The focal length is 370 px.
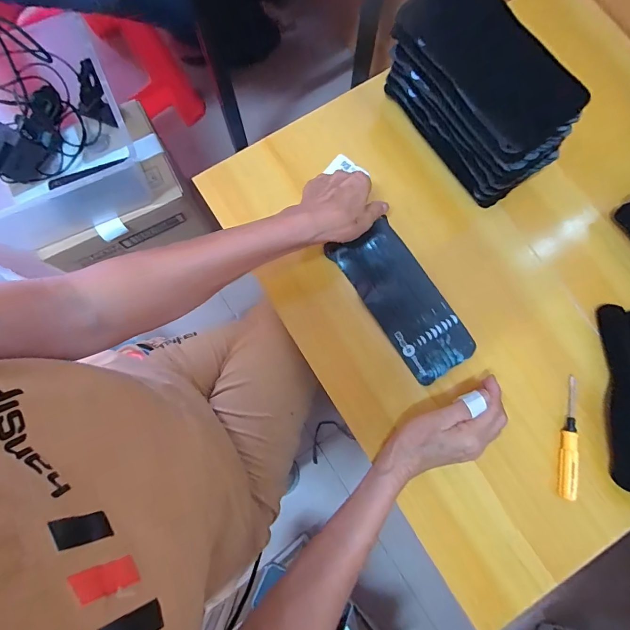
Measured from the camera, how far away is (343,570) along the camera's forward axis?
0.33 m

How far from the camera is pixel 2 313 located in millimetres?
238

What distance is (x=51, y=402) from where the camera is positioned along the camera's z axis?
23.4 cm

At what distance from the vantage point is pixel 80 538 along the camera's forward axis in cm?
20.0

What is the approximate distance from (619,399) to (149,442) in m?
0.48

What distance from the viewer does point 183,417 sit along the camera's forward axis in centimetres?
39.5

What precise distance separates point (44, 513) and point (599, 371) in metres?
0.51

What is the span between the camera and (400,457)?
0.35 meters

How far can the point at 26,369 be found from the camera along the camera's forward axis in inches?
9.42

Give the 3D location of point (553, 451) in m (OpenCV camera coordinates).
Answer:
(0.259, 0.148, 0.406)

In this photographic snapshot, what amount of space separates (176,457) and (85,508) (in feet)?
0.42

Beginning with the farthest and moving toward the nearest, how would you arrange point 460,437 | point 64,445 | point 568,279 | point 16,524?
point 568,279 > point 460,437 > point 64,445 > point 16,524

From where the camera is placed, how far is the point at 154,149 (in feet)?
2.36

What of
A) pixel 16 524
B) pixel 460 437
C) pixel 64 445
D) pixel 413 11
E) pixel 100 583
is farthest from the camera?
pixel 413 11

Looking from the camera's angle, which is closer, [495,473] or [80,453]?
[80,453]

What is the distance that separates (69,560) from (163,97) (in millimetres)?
1061

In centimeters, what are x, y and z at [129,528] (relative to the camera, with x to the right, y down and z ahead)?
(-11.5, 13.2, 23.1)

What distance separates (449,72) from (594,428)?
1.368ft

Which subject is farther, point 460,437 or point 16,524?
point 460,437

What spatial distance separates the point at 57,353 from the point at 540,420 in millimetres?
470

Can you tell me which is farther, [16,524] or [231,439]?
[231,439]

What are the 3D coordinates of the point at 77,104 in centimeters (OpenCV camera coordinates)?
(-44.2, -39.2, 69.6)

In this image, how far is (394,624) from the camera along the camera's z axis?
81.2 centimetres
